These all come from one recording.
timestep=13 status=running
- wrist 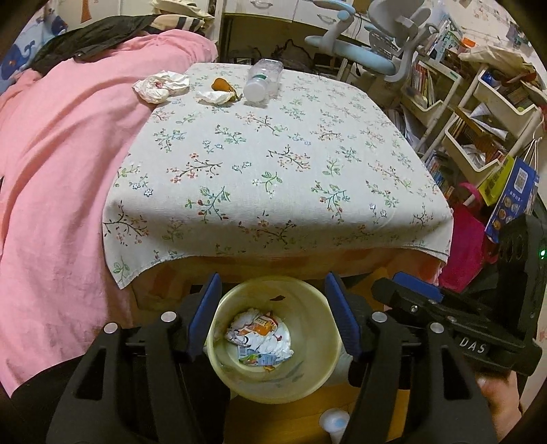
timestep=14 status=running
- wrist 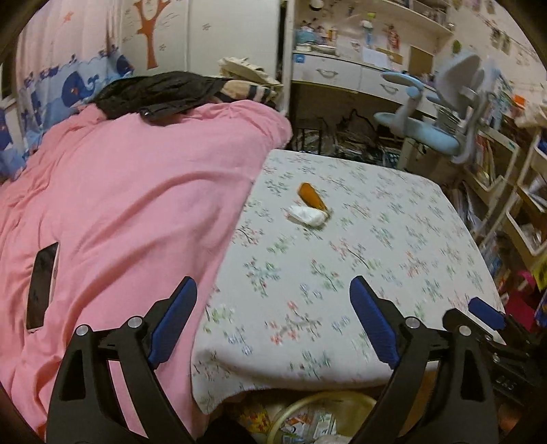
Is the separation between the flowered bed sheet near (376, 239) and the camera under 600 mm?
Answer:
Yep.
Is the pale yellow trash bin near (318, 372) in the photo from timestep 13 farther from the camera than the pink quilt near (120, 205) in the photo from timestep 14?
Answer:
Yep.
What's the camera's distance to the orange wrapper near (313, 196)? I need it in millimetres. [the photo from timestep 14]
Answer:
354 mm.
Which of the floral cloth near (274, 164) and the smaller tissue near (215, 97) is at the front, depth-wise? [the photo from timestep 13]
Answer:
The floral cloth.
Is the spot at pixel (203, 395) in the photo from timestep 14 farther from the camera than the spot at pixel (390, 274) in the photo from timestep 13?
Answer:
Nope.
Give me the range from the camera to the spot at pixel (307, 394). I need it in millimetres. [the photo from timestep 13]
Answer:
235 mm.
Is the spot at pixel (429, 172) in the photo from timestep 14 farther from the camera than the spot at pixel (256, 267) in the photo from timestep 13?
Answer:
Yep.
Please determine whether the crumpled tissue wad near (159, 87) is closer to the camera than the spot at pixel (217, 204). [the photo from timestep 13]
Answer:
Nope.
